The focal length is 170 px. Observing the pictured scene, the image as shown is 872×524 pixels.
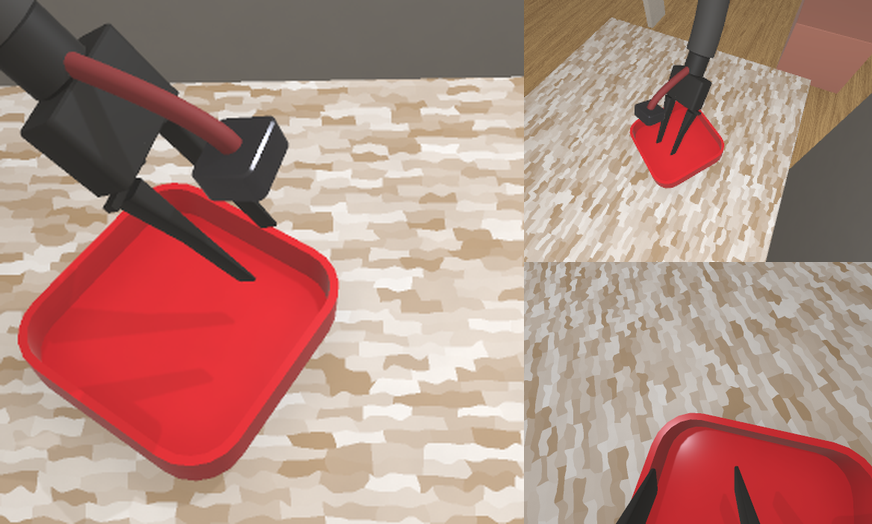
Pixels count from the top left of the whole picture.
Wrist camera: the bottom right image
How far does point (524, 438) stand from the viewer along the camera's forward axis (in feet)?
0.848

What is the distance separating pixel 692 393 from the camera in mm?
241

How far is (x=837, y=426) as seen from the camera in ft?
0.623

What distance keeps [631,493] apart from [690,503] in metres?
0.071

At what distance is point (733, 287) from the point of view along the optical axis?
12.28 inches

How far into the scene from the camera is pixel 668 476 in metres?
0.201

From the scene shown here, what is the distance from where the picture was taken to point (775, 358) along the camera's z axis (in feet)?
0.787

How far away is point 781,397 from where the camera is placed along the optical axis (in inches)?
8.50

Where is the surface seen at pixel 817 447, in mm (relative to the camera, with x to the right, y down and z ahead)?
(118, 53, 155)

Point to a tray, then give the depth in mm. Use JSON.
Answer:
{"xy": [788, 492], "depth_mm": 172}

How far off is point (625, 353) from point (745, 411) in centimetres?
21.1

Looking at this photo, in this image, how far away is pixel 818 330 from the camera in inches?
9.65

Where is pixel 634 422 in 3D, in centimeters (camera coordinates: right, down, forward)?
(-8.4, 4.0, 23.9)
